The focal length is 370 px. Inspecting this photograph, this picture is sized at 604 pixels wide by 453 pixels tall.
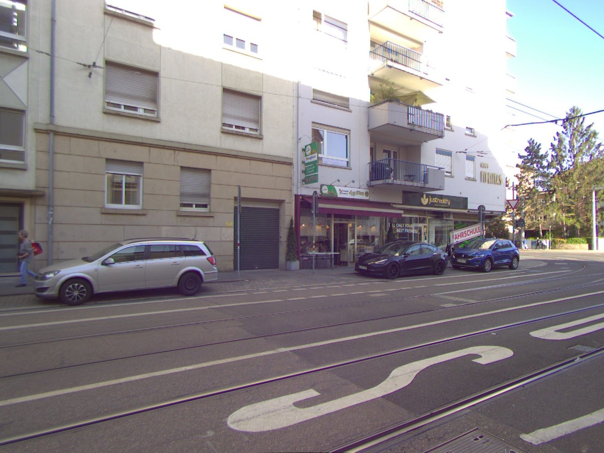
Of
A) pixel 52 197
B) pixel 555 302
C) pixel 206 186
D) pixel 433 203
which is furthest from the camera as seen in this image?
pixel 433 203

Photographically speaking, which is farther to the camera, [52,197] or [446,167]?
[446,167]

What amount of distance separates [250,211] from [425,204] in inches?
433

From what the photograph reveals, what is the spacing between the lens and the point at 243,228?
1578 centimetres

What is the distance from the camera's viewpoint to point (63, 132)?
12063mm

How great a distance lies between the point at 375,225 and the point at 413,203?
9.05 feet

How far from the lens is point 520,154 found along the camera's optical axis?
59.1 meters

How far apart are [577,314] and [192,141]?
42.1 ft

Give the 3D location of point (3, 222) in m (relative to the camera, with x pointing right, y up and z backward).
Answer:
(-9.24, 0.10, -11.67)

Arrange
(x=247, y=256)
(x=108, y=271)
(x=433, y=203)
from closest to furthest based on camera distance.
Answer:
(x=108, y=271) < (x=247, y=256) < (x=433, y=203)

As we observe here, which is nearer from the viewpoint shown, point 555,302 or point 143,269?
point 555,302

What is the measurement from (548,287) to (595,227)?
181 feet

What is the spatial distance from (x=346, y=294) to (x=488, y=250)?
1156 cm

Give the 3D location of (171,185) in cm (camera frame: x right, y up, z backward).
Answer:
(-483, 143, -1384)

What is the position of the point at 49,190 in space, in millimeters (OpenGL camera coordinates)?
(-7888, 1083, -11753)

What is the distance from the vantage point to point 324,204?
1664 cm

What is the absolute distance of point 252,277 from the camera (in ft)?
43.3

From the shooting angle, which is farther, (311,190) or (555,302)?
(311,190)

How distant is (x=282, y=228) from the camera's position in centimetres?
1647

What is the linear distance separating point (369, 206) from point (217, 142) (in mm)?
7729

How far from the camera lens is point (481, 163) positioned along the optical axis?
969 inches

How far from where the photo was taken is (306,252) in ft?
57.6

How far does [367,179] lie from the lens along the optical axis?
18.9 m
